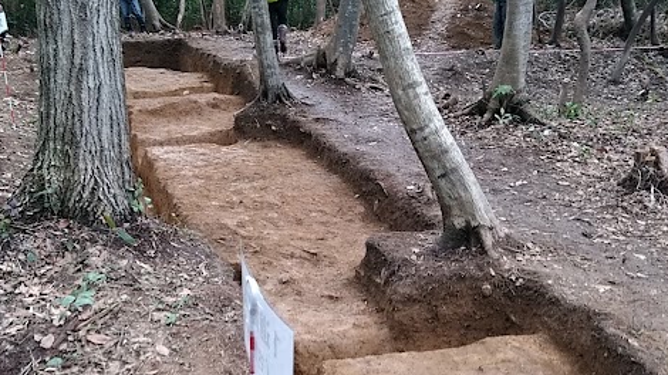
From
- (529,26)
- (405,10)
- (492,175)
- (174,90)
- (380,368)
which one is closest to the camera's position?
(380,368)

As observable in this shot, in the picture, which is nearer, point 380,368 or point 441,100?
point 380,368

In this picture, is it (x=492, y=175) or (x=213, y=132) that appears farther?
(x=213, y=132)

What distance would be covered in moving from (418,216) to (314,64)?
17.2 ft

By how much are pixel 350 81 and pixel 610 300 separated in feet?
21.7

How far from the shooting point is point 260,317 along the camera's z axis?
268 centimetres

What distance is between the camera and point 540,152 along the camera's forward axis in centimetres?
751

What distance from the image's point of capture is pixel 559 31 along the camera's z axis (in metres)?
12.8

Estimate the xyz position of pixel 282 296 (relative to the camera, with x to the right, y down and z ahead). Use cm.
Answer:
(-36, 75, 537)

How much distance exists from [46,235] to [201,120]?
17.5 feet

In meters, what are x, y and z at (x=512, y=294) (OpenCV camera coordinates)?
(1.08, 0.65, 4.74)

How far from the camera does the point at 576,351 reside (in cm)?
427

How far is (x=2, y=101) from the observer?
32.3ft

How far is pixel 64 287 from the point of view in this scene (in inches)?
174

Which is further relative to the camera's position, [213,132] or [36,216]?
[213,132]

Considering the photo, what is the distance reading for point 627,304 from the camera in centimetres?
440

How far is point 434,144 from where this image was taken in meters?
4.89

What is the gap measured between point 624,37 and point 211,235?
34.0ft

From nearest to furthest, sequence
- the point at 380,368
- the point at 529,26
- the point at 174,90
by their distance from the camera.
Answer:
1. the point at 380,368
2. the point at 529,26
3. the point at 174,90

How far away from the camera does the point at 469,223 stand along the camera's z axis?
502 cm

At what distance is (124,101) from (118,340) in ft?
5.50

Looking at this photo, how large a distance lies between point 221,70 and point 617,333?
8.68 m

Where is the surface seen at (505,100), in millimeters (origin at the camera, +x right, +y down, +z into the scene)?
(1822, -928, 8402)
